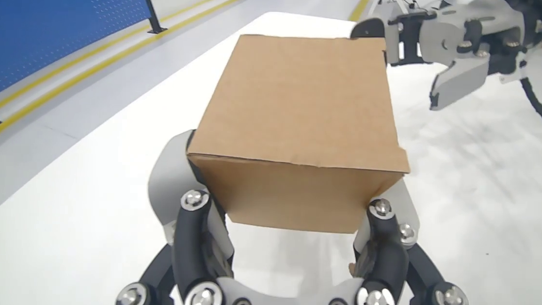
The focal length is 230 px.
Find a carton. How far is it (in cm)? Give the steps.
Position in the image: (300, 127)
Opposite edges: (195, 131), (397, 136)
Size in the image = sqrt((397 - 195)^2 + (136 - 131)^2) = 202 px
Actual size ≈ 7.7 cm
Distance = focal length * actual size / size in the image = 230 * 7.7 / 202 = 8.8 cm
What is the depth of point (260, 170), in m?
0.085
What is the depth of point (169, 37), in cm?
203.5
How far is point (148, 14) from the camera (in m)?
1.980
